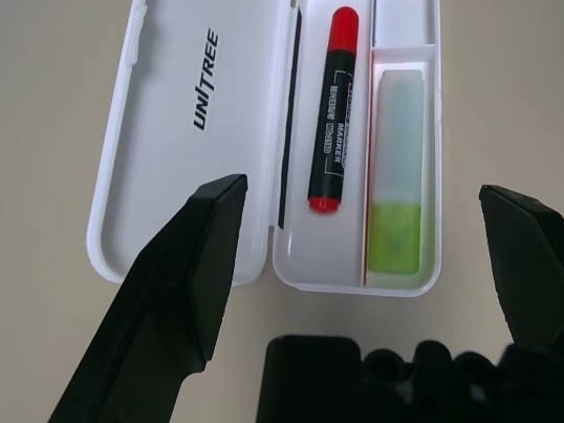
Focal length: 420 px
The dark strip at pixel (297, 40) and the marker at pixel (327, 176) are 0.10 meters apart.
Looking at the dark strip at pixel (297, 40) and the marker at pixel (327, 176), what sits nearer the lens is the marker.
